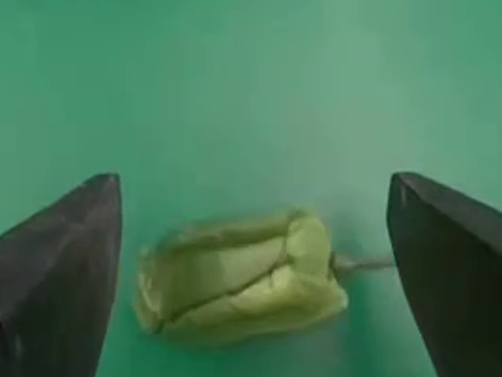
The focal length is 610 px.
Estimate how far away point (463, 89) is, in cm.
14.3
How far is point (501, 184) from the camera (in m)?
0.135
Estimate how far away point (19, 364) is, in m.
0.062
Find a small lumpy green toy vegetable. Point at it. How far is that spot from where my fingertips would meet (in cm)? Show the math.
Where the fingertips would meet: pixel (254, 206), depth ≈ 10.9 cm
Small lumpy green toy vegetable: pixel (240, 274), depth ≈ 11.6 cm
Ahead = object depth - fingertip depth = 11.6 - 10.9 = 0.7 cm
Right of the fingertips ≈ -0.2 cm
Down from the fingertips ≈ 1.4 cm
Distance = √(ahead² + right² + down²) = √(0.7² + (-0.2)² + 1.4²) = 1.6 cm
